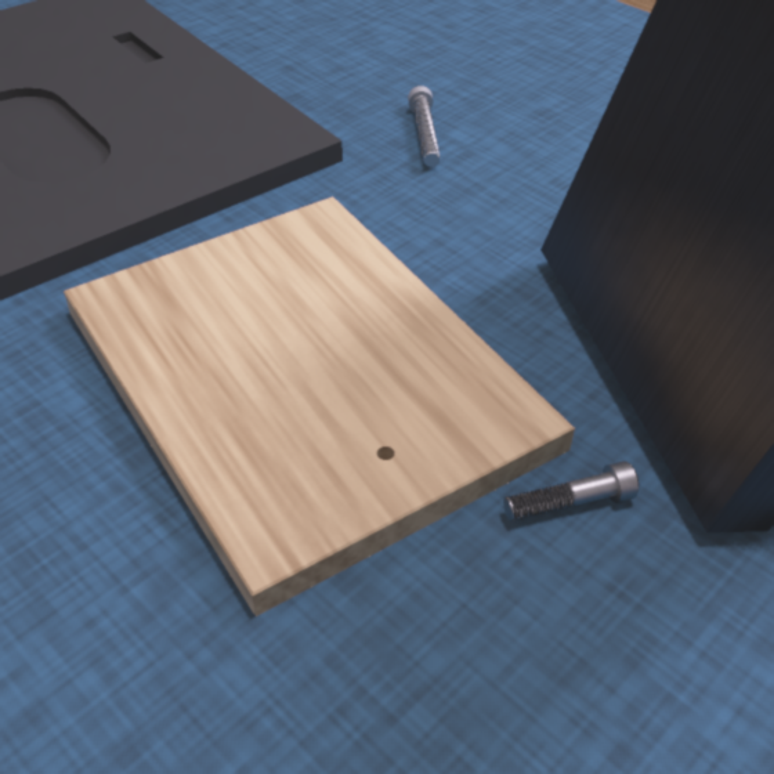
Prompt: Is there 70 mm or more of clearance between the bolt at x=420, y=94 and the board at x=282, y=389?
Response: No

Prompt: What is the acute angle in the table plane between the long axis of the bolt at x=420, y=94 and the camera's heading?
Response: 4°

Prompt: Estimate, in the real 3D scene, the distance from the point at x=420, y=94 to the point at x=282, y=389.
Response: 160 mm

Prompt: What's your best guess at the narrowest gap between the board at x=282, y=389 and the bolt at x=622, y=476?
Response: 6 mm

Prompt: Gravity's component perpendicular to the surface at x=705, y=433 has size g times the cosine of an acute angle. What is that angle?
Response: 74°

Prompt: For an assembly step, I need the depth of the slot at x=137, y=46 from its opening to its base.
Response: 4 mm

